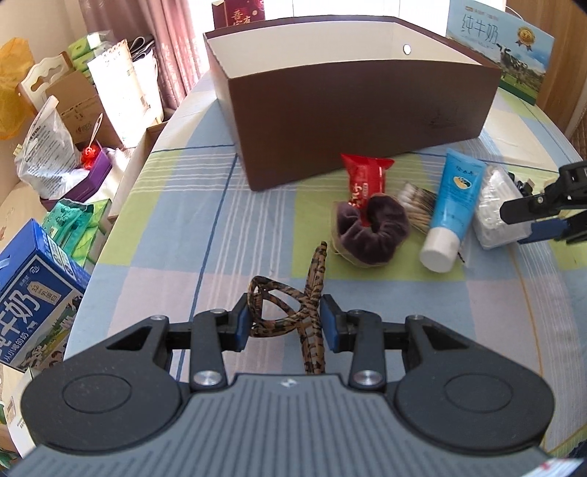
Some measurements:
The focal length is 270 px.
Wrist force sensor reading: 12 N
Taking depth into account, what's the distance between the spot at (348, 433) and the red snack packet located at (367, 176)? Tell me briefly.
approx 0.213 m
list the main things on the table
box, red packet, scrunchie, tube, clear packet, brown looped item
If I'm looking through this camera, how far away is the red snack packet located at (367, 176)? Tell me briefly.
0.228 m, roughly.
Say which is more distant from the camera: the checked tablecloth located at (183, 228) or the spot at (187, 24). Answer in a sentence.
My answer is the spot at (187, 24).
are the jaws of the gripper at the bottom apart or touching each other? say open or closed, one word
Open
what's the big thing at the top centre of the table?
a brown box
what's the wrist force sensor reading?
The wrist force sensor reads 12 N.
